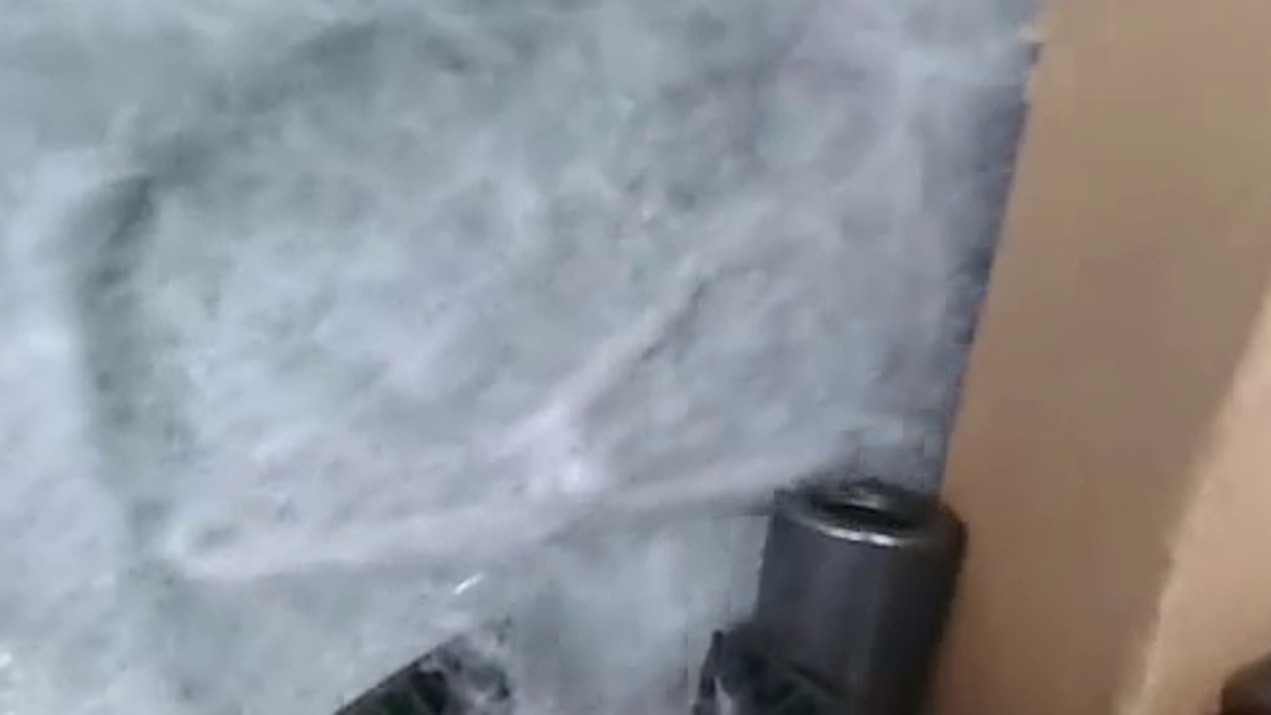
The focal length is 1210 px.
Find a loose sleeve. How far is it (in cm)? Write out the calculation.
Position in the image: (858, 584)
Edge pixels: (762, 580), (944, 627)
Span in the image = sqrt((944 - 762)^2 + (627 - 580)^2) = 188 px
Physical span: about 2.0 cm
Depth = focal length * physical span / span in the image = 1210 * 2.0 / 188 = 12.9 cm
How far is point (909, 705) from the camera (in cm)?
12.8
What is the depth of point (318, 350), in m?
0.116
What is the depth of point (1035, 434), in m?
0.116
